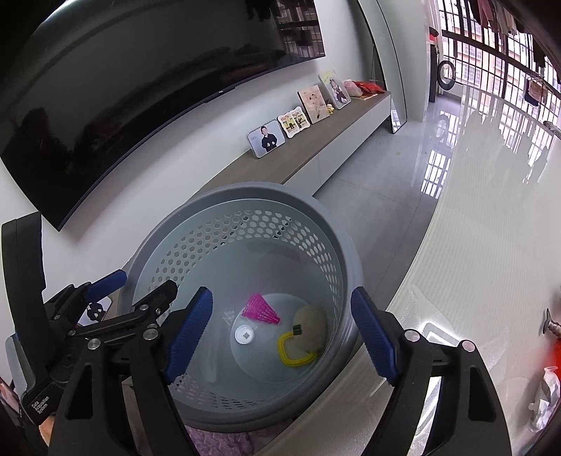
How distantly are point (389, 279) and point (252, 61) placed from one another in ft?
3.528

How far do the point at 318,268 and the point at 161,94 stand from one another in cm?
68.7

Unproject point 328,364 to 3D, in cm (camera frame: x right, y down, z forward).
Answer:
(3.1, 8.3, 12.3)

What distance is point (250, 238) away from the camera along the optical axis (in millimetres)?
320

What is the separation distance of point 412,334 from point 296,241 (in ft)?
0.723

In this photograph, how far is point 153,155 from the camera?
0.638 meters

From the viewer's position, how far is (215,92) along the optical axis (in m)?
0.616

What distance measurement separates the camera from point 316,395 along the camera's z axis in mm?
114

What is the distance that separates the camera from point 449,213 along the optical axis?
0.146 m

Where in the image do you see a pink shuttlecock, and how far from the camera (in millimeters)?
(261, 309), 406 millimeters

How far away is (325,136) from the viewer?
910 mm

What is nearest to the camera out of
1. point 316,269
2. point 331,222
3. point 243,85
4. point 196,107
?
point 331,222

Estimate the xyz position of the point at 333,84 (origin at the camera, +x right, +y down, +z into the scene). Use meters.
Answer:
(0.315, -0.931, 1.025)

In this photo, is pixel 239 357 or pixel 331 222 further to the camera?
pixel 239 357

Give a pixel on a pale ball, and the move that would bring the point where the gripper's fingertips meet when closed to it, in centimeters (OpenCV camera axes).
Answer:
(311, 324), offset (5.4, 11.9, 24.3)

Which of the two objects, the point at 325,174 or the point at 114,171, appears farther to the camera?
the point at 325,174

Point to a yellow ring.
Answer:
(292, 353)

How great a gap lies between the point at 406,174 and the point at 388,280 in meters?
0.789

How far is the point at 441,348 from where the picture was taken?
0.214 feet

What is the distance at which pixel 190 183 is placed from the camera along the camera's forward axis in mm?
814

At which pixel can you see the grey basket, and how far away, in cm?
(325, 224), 19.7 cm
